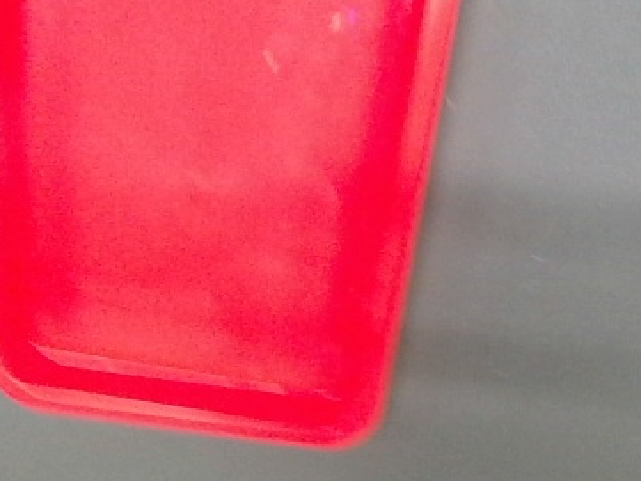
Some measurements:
what is distance of the point at (x=386, y=169) to the camera
Answer in a sentence.

I'd say 42.4 centimetres.

From the camera, how far is the point at (x=450, y=261)? Answer in a sentence.

I'd say 44.2 centimetres.

Find the distance between the point at (x=439, y=116) and the camera. Tell me briefly.

Somewhere near 41.4 centimetres.

The point at (x=258, y=165) is how far from the camera? Answer in a sentence.

I'd say 42.8 centimetres.

Would you say the point at (x=357, y=105) sits under 61 centimetres away from the camera? Write 1 for yes and 0 for no.

1

Range to the point at (x=59, y=208)? Answer in a sentence.

It's about 44.2 centimetres away.

Find the distance between the point at (x=615, y=238) and the camera. Tell me briefly.

About 43.1 centimetres from the camera.

I need the actual distance from the point at (x=59, y=208) to the point at (x=258, y=165), not the on-screen one. Tell me briefly.

Estimated: 12.9 centimetres.

